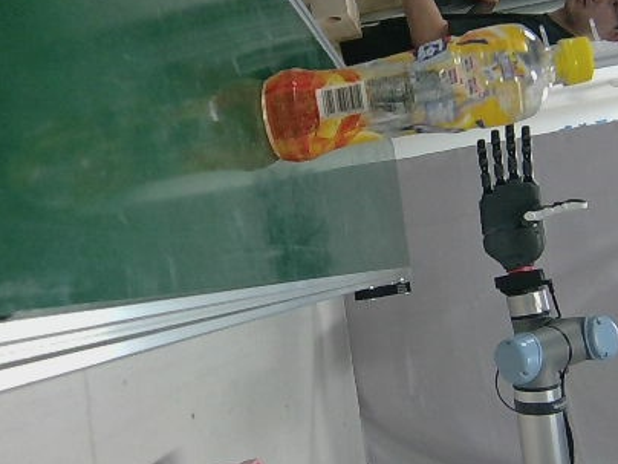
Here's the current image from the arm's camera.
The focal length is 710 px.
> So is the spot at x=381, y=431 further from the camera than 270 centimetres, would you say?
no
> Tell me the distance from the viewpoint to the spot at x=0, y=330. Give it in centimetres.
The depth is 19 centimetres.
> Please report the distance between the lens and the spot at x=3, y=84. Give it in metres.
Somewhere near 0.20 metres.
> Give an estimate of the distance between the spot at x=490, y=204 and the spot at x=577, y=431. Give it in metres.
Roughly 0.62 metres in a straight line.
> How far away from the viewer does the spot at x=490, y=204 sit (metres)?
About 1.30 metres.
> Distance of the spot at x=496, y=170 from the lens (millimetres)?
The depth is 1320 millimetres.
